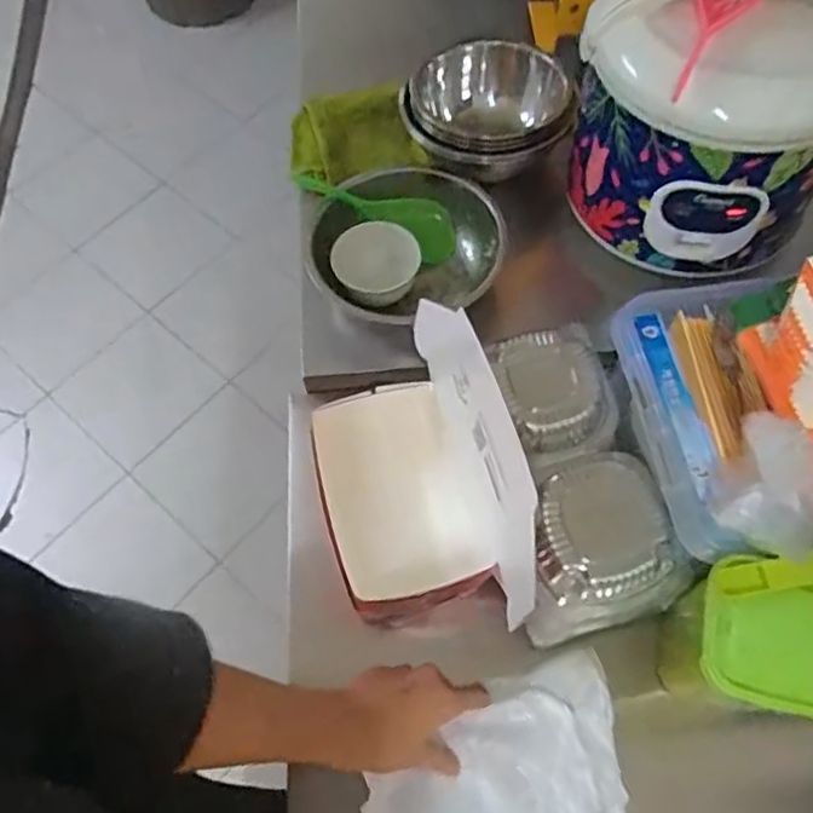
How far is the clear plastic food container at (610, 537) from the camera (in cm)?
59.7
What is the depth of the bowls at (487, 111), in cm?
82.4
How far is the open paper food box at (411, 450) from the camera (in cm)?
62.0
